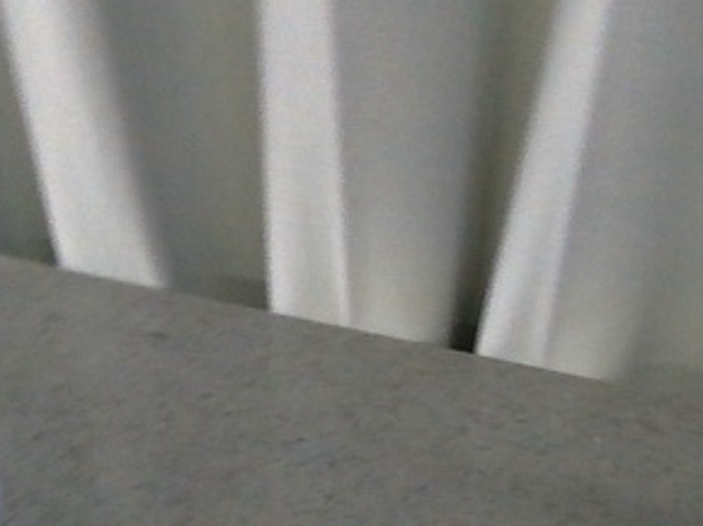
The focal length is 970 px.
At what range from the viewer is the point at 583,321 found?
0.530 m

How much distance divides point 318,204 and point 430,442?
0.454 feet

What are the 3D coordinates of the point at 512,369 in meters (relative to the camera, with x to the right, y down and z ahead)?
(0.092, 0.061, 0.559)

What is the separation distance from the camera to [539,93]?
1.514ft

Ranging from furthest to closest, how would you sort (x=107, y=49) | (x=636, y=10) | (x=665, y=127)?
1. (x=107, y=49)
2. (x=665, y=127)
3. (x=636, y=10)

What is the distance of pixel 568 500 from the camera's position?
484 millimetres

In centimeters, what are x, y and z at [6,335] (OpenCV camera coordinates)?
(-20.8, 4.4, 57.2)

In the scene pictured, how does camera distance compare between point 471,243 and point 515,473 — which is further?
point 471,243

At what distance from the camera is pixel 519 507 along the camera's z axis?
0.480m

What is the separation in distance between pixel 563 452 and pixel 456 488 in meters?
0.064

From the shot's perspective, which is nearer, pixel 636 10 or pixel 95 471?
pixel 636 10

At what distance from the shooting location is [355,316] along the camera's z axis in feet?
1.866

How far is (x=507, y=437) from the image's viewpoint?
1.697 feet

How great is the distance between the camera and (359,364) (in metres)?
0.559

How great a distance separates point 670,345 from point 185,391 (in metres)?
0.276

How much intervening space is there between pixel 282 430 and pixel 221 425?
0.108ft

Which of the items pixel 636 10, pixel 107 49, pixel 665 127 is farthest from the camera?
pixel 107 49

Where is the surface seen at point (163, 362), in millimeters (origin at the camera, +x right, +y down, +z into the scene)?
(-109, 58, 557)

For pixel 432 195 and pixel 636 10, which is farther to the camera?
pixel 432 195

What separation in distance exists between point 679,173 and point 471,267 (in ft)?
0.435

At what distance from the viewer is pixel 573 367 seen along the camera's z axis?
1.828 feet

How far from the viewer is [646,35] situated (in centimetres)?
41.5

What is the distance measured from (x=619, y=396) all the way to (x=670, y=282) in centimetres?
7.0
